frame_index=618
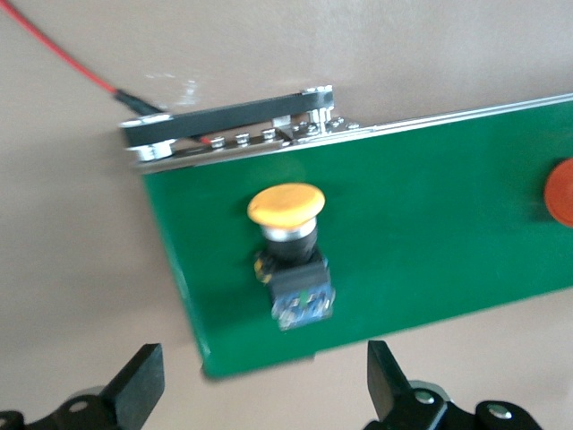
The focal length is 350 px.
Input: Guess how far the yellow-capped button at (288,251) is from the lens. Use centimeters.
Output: 19.5 centimeters
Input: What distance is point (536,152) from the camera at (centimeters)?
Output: 22.0 centimeters
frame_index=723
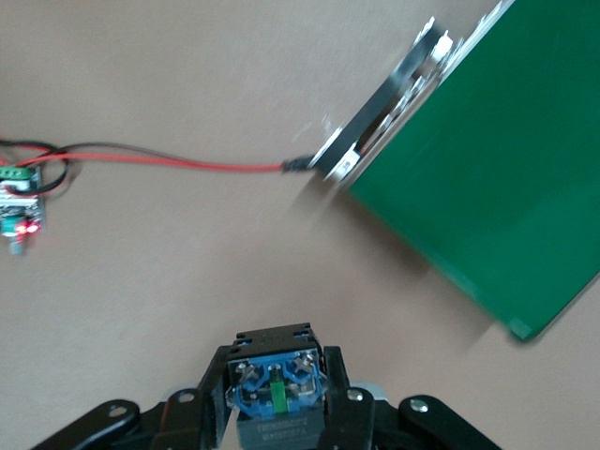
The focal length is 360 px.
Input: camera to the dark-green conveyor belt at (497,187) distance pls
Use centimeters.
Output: 21.1 centimeters
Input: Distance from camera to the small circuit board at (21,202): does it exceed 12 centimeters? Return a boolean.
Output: True
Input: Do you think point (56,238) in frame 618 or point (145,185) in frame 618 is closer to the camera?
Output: Point (145,185) in frame 618
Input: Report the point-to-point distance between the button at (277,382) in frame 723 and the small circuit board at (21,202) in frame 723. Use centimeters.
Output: 24.9 centimeters
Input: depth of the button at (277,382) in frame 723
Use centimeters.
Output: 12.8 centimeters
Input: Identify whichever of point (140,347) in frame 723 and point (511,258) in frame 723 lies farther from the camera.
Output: Point (140,347) in frame 723
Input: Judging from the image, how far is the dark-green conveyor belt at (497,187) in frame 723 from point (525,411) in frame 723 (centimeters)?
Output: 21.7 centimeters
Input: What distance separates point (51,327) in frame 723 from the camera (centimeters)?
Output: 28.4 centimeters
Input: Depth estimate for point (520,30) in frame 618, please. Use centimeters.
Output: 26.1 centimeters
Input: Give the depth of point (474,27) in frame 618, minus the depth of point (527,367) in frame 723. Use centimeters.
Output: -4.9 centimeters
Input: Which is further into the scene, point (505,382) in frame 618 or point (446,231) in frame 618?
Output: Point (505,382) in frame 618
